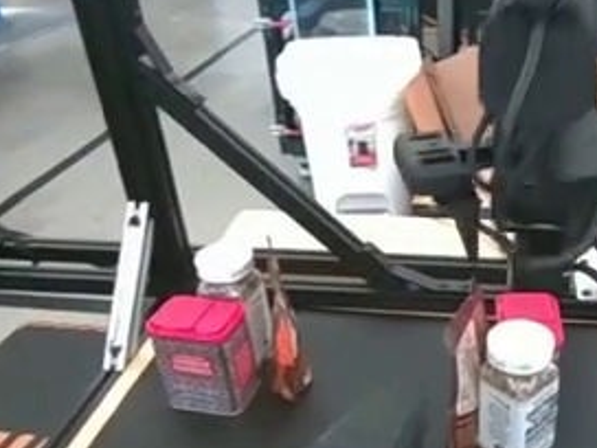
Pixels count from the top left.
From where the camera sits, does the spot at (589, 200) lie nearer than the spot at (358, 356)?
Yes

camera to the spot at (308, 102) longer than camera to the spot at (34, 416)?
Yes

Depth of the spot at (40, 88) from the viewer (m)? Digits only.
4.35

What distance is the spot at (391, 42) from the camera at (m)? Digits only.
2.49

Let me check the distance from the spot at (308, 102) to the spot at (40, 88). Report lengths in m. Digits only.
2.36

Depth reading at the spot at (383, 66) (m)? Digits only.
2.40

